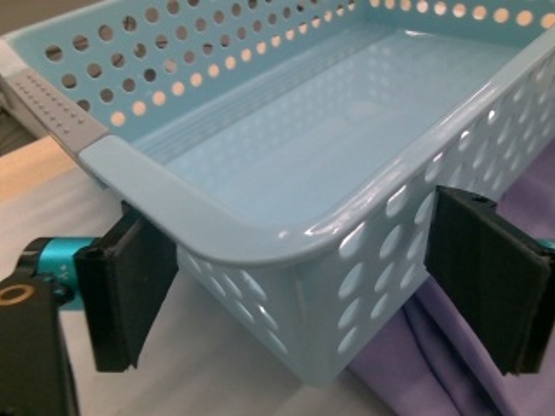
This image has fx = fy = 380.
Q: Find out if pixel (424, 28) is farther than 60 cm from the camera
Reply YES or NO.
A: NO.
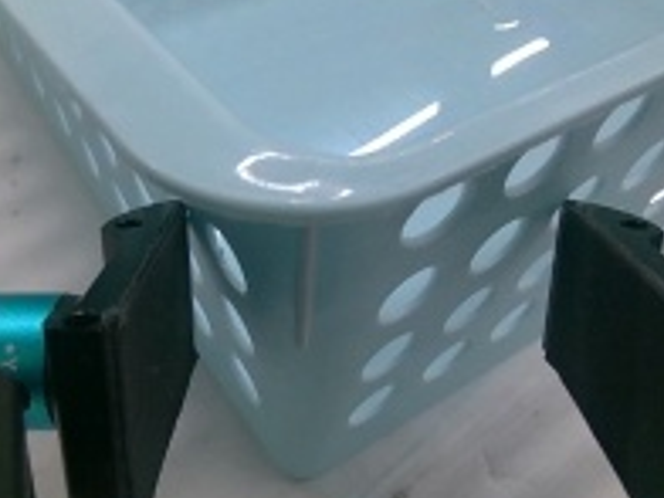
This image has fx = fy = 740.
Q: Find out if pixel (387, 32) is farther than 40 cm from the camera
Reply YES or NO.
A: NO.
